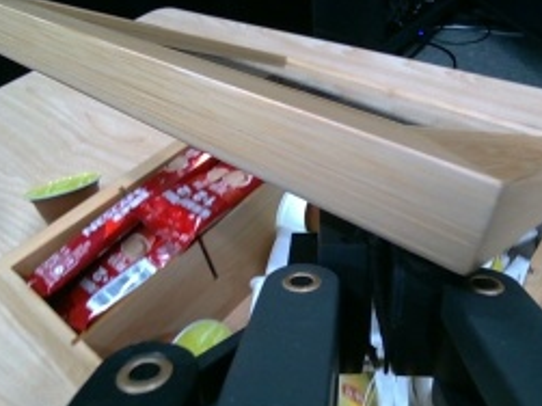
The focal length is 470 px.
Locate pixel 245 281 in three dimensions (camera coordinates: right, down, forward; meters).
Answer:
(-0.014, 0.046, 0.280)

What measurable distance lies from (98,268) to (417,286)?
0.228 metres

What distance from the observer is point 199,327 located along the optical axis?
22.7 centimetres

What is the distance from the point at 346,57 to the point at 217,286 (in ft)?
1.101

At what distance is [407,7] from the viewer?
5.509 ft

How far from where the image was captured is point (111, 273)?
265 millimetres

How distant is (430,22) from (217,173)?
1.779 m

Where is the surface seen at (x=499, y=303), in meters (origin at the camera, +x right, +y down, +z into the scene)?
(0.034, 0.015, 0.065)

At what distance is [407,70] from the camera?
464mm

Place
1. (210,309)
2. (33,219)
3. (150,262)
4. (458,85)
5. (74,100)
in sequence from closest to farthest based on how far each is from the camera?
(150,262), (210,309), (33,219), (458,85), (74,100)

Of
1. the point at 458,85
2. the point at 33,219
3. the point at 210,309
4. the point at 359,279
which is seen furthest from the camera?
the point at 458,85

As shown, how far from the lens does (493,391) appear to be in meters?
0.054

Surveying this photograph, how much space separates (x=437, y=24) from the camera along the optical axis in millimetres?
1830

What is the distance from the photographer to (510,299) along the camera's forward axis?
6.6 cm

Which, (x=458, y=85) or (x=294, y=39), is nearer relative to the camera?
(x=458, y=85)

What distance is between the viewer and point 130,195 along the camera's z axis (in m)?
0.274

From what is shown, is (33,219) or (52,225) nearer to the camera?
(52,225)

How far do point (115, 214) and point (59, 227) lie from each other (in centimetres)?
3.1

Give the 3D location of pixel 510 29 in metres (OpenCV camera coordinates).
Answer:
(0.975, -0.709, 1.790)

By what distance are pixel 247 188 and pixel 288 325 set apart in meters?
0.195

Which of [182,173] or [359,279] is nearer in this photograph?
[359,279]

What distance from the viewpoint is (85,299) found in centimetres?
26.2

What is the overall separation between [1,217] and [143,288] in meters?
0.243
